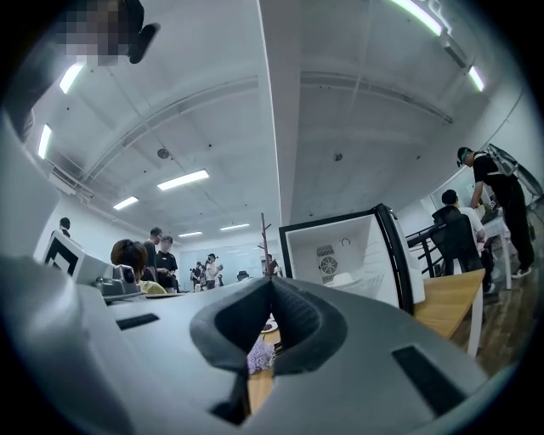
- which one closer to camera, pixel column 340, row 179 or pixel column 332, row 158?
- Pixel column 332, row 158
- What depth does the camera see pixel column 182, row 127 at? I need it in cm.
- Around 172 cm
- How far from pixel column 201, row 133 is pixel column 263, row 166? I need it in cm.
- Around 151 cm
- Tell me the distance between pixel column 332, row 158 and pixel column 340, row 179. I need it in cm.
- Around 90 cm
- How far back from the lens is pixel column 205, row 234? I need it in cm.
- Around 516 cm
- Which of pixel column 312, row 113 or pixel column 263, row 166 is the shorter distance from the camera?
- Pixel column 312, row 113
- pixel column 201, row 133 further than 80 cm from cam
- Yes
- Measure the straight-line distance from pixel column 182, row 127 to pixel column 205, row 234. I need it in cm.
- Around 435 cm
